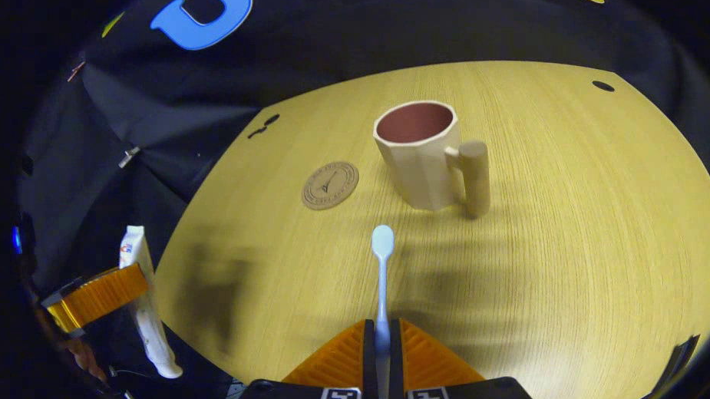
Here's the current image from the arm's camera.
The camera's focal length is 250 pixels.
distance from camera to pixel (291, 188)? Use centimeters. Estimated at 38.8 centimeters.
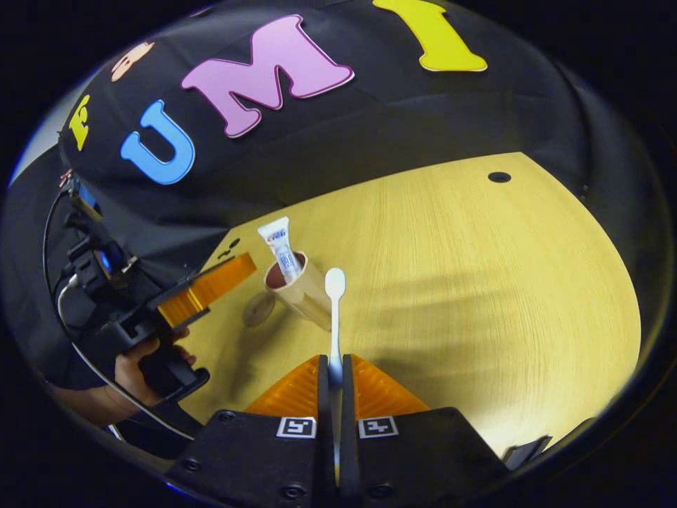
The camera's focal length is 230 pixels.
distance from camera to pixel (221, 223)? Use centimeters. Estimated at 82.2 centimeters.
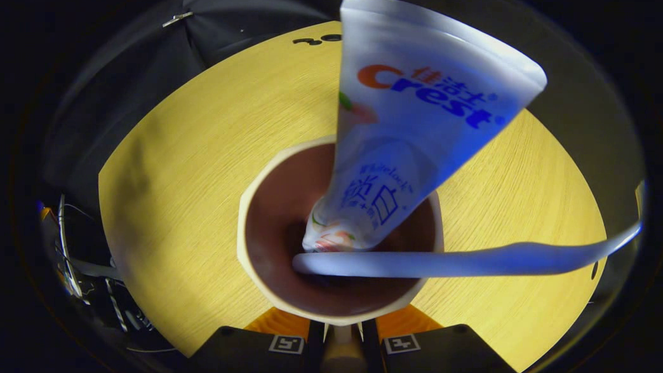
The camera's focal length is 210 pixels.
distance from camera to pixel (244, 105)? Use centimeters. Estimated at 26.9 centimeters.
